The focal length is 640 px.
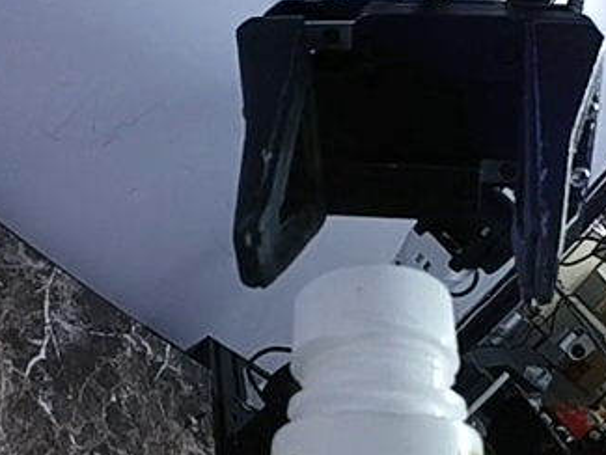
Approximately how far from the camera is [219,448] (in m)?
0.68

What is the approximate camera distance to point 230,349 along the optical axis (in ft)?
2.90

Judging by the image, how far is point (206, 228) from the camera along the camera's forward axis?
31.91 inches

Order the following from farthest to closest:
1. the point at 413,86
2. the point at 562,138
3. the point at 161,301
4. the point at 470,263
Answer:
the point at 161,301 > the point at 470,263 > the point at 413,86 > the point at 562,138

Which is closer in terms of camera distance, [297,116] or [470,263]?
[297,116]

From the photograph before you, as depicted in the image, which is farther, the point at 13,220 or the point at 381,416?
the point at 13,220

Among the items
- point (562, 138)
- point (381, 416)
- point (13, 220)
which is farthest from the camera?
point (13, 220)

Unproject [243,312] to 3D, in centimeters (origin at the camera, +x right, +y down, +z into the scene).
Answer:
(-8.2, 11.6, 86.9)

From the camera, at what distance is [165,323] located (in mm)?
857

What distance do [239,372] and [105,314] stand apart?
21.8 centimetres

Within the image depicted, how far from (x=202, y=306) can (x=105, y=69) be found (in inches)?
13.23

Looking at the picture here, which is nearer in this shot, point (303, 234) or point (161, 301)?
point (303, 234)

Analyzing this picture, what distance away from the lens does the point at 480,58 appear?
0.571ft

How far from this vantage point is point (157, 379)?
0.70 meters

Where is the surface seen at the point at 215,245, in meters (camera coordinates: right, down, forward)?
(-0.113, 0.023, 0.822)

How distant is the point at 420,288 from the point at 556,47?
88 millimetres

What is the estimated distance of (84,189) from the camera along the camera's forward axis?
0.77 meters

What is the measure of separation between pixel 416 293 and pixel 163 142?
691mm

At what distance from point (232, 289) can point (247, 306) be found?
0.03m

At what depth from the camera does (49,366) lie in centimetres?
57.3

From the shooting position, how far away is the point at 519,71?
0.17 m

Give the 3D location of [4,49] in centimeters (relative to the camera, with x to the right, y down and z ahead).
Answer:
(-35.5, -20.3, 68.0)

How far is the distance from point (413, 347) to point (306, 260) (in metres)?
0.75
